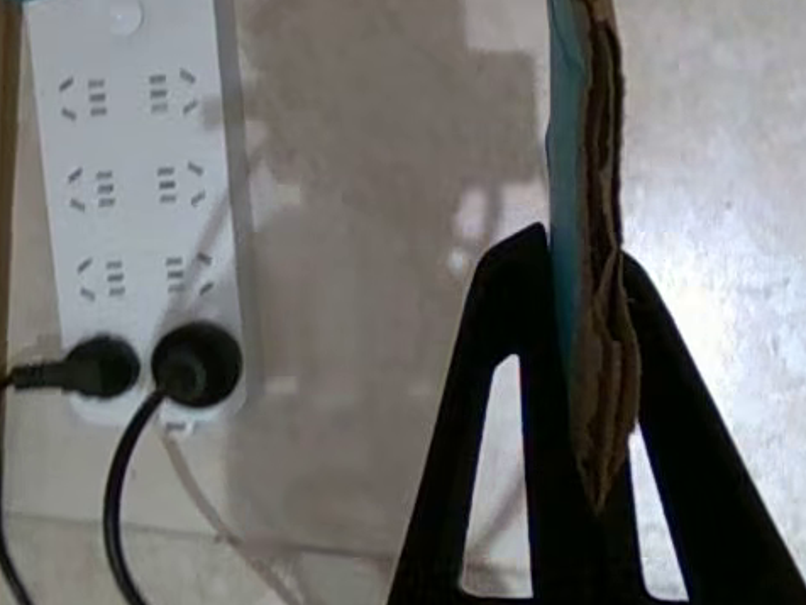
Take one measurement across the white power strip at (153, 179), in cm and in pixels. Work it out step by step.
Real size ≈ 8.8 cm
Endpoints: (46, 191), (236, 170)
Size in pixels = √((236 - 46)² + (191 - 170)²) = 191 px
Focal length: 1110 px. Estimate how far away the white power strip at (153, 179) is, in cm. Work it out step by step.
Depth = focal length · real size / size in pixels = 1110 · 8.8 / 191 = 51.1 cm
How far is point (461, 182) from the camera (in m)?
0.527
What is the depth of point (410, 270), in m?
0.534
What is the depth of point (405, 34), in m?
0.519
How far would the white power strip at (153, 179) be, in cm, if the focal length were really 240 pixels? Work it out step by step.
Depth = focal length · real size / size in pixels = 240 · 8.8 / 191 = 11.1 cm
